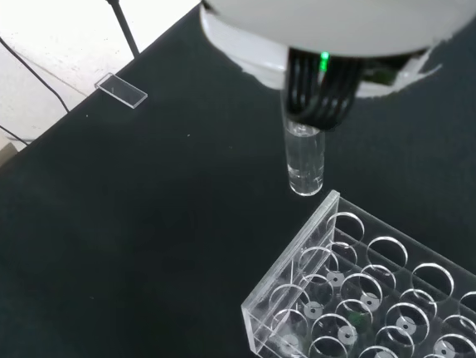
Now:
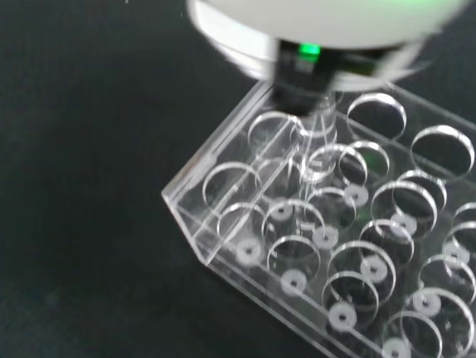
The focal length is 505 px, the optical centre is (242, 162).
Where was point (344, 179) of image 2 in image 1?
[361, 290]
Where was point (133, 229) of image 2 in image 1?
[198, 323]
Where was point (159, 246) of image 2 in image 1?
[219, 337]
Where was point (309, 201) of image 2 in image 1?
[337, 308]
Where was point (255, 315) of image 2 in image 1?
out of view
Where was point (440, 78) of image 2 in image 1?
[433, 208]
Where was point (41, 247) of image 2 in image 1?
[127, 335]
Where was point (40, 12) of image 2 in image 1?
[121, 141]
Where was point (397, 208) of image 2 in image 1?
[403, 314]
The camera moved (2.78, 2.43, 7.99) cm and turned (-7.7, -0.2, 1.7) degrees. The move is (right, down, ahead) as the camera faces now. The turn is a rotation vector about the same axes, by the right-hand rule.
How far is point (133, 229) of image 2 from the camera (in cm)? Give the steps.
Match in image 1: (198, 323)
Lens distortion: small
With the camera's turn undone = (198, 323) rotated by (7.7, 0.2, -1.7) degrees = (205, 252)
Disparity in x = 205 − 133 = 72 px
Pixels from centre = 205 − 242 = -37 px
Depth = (focal length × move right − pixels from centre × move ahead) / disparity = (505 × 2.78 − (-37) × 7.99) / 72 = (1403.9 − (-295.63)) / 72 = 1699.53 / 72 = 23.6 cm
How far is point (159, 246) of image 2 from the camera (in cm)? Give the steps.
Match in image 1: (219, 337)
Lens distortion: small
With the camera's turn undone = (219, 337) rotated by (7.7, 0.2, -1.7) degrees = (226, 264)
Disparity in x = 226 − 159 = 67 px
Pixels from centre = 226 − 242 = -16 px
Depth = (focal length × move right − pixels from centre × move ahead) / disparity = (505 × 2.78 − (-16) × 7.99) / 67 = (1403.9 − (-127.84)) / 67 = 1531.74 / 67 = 22.9 cm
